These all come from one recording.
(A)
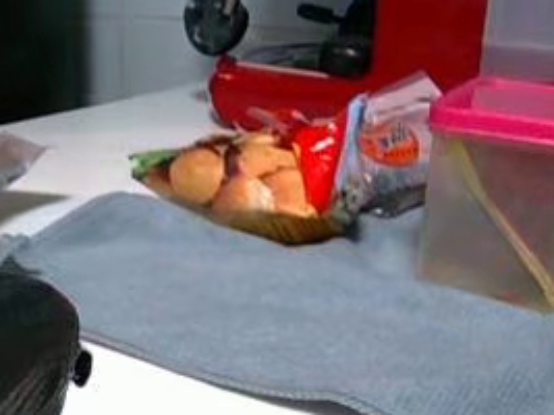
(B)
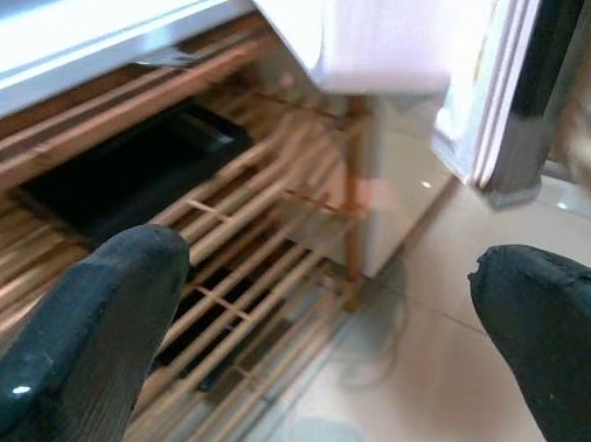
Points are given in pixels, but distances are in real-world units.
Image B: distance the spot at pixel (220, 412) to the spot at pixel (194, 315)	22.1 centimeters
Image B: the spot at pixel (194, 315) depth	64.9 centimeters
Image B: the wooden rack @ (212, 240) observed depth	52.5 centimeters
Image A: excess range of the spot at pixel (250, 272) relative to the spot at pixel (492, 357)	5.0 centimeters
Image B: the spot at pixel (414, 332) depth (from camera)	93.2 centimeters
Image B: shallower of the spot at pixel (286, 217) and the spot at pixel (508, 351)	the spot at pixel (508, 351)
